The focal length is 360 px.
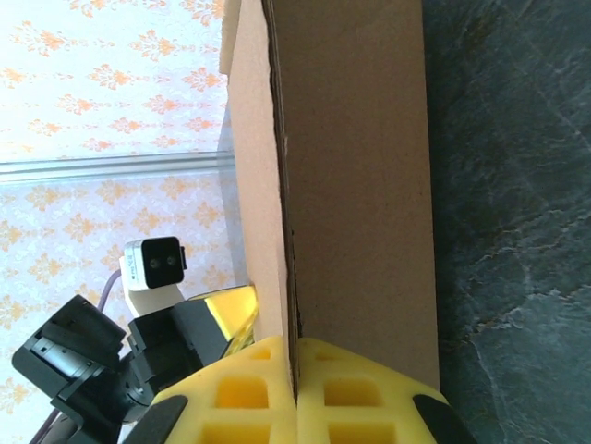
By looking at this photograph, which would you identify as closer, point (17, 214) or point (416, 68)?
point (416, 68)

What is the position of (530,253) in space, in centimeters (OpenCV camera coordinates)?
(6.8, 1.0, 10.5)

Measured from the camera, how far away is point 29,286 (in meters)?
0.663

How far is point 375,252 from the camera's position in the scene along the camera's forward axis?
12.0cm

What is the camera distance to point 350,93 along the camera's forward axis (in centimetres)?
11.2

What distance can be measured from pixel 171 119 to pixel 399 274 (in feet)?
1.970

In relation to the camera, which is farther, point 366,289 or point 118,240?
point 118,240

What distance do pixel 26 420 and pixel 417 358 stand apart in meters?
0.766

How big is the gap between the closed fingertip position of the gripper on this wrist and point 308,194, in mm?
46

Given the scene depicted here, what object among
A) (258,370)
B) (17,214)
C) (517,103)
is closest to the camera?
(258,370)

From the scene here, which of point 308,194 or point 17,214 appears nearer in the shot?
point 308,194

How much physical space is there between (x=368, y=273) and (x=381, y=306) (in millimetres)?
13

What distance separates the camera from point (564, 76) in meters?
0.090

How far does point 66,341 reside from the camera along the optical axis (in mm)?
301

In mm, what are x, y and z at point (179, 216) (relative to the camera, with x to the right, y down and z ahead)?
(-257, -4, 773)

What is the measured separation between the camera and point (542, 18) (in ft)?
0.308

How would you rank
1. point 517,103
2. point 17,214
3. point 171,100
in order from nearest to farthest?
point 517,103 < point 171,100 < point 17,214

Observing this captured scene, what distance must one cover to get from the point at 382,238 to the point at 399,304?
0.98 inches

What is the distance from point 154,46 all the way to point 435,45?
0.422m

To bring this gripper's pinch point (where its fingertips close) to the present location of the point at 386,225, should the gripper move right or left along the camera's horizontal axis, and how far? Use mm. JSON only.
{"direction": "right", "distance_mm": 29}

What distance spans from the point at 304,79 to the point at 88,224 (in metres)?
0.744

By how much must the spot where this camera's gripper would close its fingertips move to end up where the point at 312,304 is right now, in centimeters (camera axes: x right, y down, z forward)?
(0.4, -0.8, 2.2)

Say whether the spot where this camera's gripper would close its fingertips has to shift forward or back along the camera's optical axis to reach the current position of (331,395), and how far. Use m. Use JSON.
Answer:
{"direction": "back", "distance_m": 0.023}

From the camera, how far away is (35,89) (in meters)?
0.489

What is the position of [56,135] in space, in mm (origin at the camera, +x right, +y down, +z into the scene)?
(-417, -143, 614)

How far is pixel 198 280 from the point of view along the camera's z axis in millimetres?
754

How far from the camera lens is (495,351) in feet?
0.398
